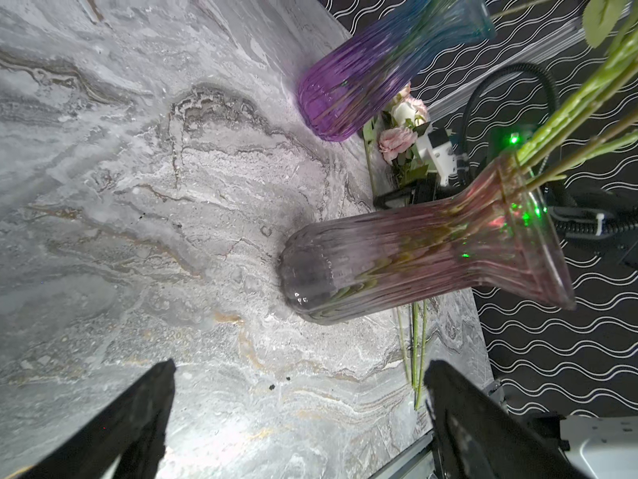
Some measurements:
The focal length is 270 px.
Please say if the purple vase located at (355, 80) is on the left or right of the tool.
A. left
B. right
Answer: B
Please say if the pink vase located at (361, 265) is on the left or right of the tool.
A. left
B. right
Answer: B
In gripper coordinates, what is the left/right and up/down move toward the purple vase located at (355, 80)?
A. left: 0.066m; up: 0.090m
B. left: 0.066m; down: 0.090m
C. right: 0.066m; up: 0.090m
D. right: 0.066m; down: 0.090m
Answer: C
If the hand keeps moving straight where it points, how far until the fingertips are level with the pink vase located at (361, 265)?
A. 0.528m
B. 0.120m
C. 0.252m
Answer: B
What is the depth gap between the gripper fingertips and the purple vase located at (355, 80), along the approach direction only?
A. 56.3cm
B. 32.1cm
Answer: B
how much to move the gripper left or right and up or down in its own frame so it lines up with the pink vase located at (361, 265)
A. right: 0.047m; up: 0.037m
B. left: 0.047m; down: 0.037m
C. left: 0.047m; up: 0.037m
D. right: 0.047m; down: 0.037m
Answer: D
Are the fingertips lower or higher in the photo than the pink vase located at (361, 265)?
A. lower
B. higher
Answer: A
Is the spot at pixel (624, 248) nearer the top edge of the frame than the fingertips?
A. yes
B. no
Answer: A
